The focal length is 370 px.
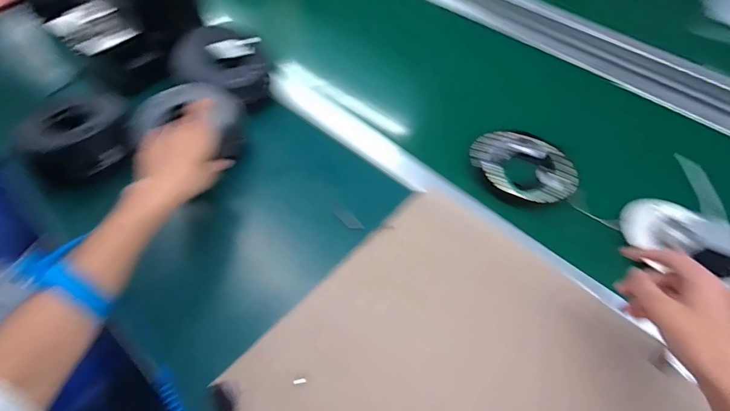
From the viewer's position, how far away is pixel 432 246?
1.679ft

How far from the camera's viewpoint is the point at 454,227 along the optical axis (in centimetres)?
50.6

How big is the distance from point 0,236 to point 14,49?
385mm

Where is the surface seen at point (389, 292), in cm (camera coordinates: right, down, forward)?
(3.4, 12.0, 51.2)

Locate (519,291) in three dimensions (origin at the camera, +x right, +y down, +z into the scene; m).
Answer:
(0.194, 0.108, 0.466)

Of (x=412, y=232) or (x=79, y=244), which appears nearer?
(x=79, y=244)

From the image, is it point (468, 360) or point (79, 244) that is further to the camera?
point (468, 360)

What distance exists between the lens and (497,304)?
18.68 inches

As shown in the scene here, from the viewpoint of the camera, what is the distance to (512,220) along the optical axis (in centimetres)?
50.4

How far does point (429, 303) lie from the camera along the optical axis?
504 millimetres

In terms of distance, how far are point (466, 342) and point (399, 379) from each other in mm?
99

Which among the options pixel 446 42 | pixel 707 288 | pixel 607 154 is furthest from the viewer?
pixel 607 154

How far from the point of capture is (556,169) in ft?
1.663

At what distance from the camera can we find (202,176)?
39.3cm

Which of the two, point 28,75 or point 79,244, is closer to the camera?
point 79,244

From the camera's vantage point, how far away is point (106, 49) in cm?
52.2

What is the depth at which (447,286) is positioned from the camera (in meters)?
0.502

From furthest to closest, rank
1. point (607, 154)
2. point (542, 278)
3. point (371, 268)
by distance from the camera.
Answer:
point (607, 154), point (371, 268), point (542, 278)

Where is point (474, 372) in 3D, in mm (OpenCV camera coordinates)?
(136, 209, 463)

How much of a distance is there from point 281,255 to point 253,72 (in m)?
0.273

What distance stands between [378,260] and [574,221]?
256 mm

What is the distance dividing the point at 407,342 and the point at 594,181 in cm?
94.5

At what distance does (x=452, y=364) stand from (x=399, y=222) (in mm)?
196
